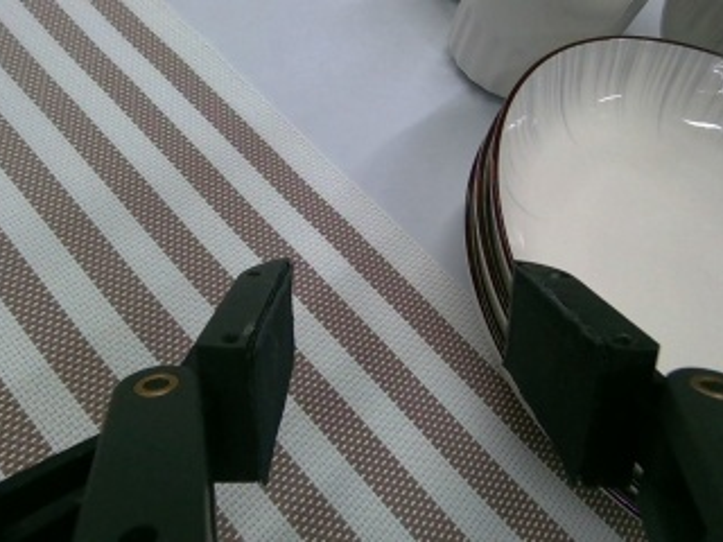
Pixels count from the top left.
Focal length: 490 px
Q1. At what distance from the camera does the spot at pixel (64, 48) appear (m)? No need to be exact.
A1. Approx. 0.19 m

Q2. Let me know the depth of the spot at pixel (498, 432). (in m) No need to be exact.
A2. Approx. 0.15 m

Q3. The spot at pixel (606, 39) is how far from the camera (m)? No need to be exact.
A3. Approx. 0.18 m

Q4. From where the camera stands, is the spot at pixel (378, 188) or the spot at pixel (423, 77) closer?
A4. The spot at pixel (378, 188)

Q5. How far back from the lens is the spot at pixel (692, 181) (m)? No need to be exact.
A5. Approx. 0.20 m

Q6. what is distance of the spot at pixel (638, 190) to the camera
(in m) No need to be exact.
A6. Approx. 0.20 m

